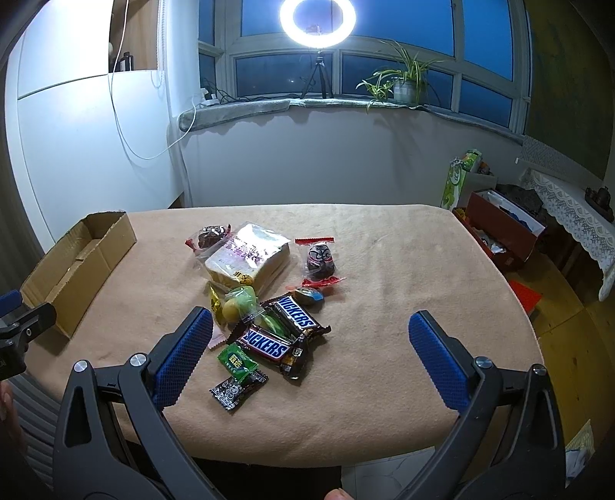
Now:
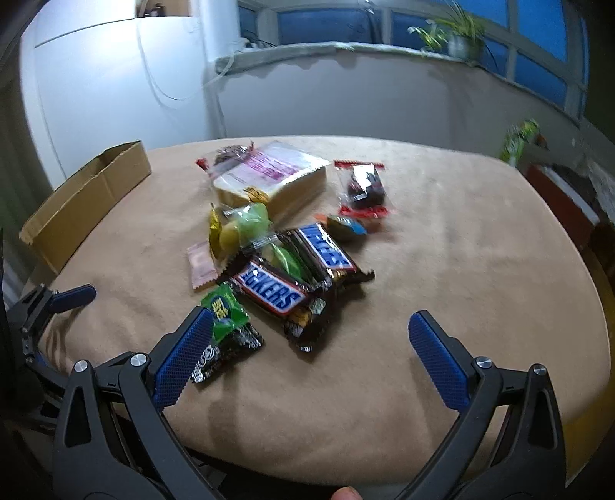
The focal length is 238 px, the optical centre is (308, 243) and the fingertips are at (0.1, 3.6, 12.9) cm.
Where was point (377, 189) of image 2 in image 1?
[328, 263]
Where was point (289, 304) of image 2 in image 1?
[280, 353]
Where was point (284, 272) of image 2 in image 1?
[273, 333]
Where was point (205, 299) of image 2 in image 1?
[220, 355]
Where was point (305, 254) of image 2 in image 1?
[284, 319]
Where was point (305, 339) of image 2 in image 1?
[293, 372]
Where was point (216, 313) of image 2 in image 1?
[234, 364]
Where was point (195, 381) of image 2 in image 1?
[227, 408]
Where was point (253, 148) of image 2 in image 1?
[230, 230]
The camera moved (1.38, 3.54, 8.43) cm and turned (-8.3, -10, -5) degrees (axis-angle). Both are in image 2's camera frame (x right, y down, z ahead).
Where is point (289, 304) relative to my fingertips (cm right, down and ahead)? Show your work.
Match in image 1: (280, 353)
Lens distortion: too large to triangulate
Estimated depth ~ 13.1 cm
Right of the camera = (x - centre x) * depth / focal length = (289 - 308) * 13.1 / 238 = -1.0 cm
Down from the camera = (y - centre y) * depth / focal length = (304 - 243) * 13.1 / 238 = 3.4 cm
From the fingertips = (right, down, depth) - fingertips = (-1.0, 3.4, 13.1) - (0.1, 3.6, 12.9) = (-1.1, -0.2, 0.2) cm
Between the fingers? yes
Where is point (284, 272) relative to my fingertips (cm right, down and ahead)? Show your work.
Match in image 1: (273, 333)
Lens distortion: too large to triangulate
Estimated depth ~ 14.6 cm
Right of the camera = (x - centre x) * depth / focal length = (284 - 308) * 14.6 / 238 = -1.5 cm
Down from the camera = (y - centre y) * depth / focal length = (272 - 243) * 14.6 / 238 = 1.8 cm
From the fingertips = (right, down, depth) - fingertips = (-1.5, 1.8, 14.6) - (0.1, 3.6, 12.9) = (-1.6, -1.8, 1.7) cm
Between the fingers? no
